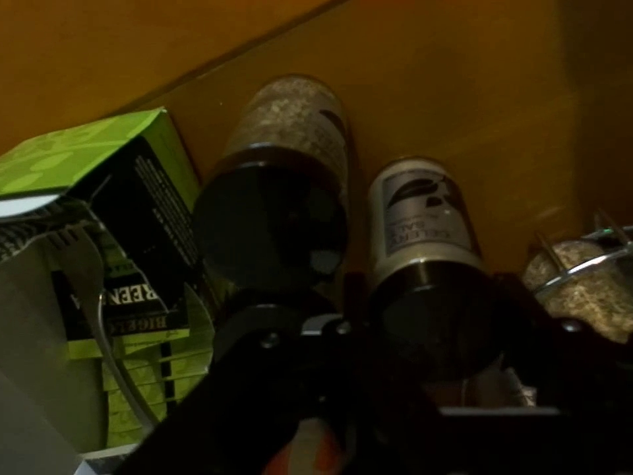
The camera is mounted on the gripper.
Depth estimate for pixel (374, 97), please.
It's 20.4 centimeters away.
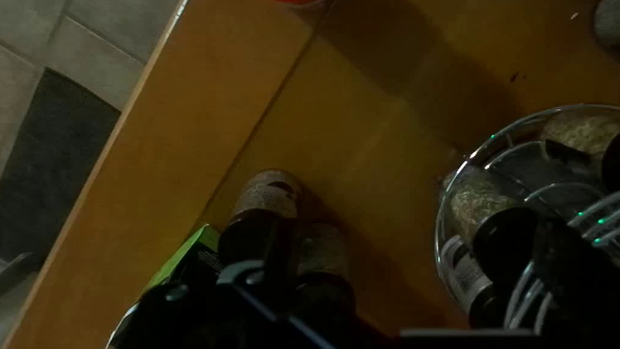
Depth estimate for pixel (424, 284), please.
It's 36.4 centimeters away.
